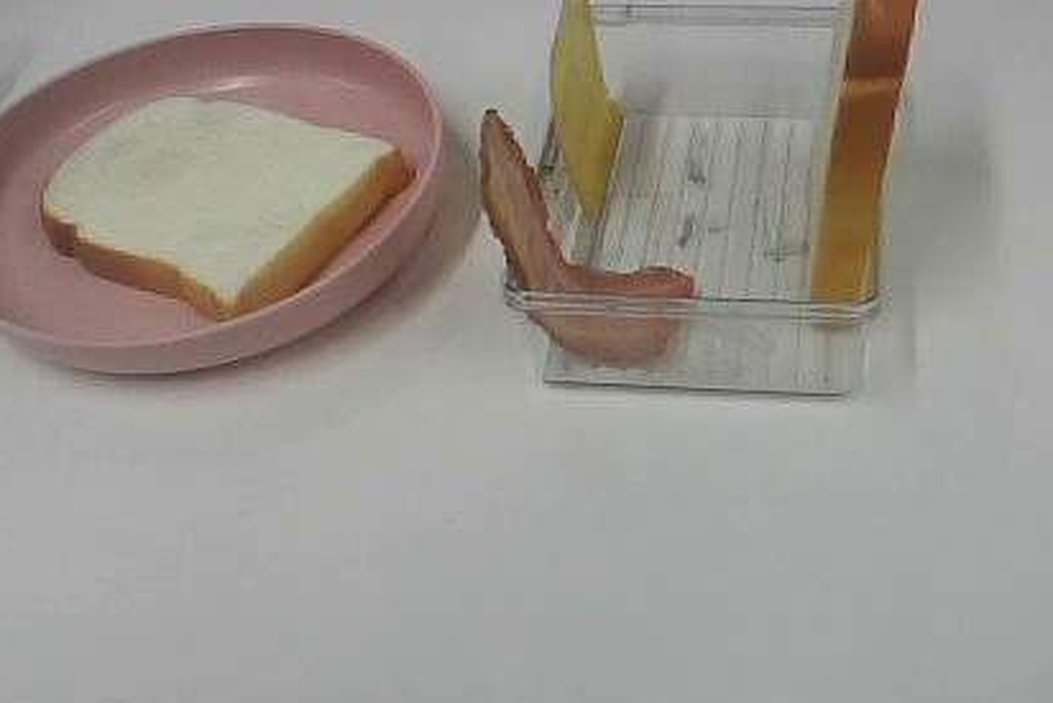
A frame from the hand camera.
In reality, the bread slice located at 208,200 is 130 millimetres wide.
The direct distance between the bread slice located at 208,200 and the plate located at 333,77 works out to 106 millimetres.
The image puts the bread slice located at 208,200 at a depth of 517 millimetres.
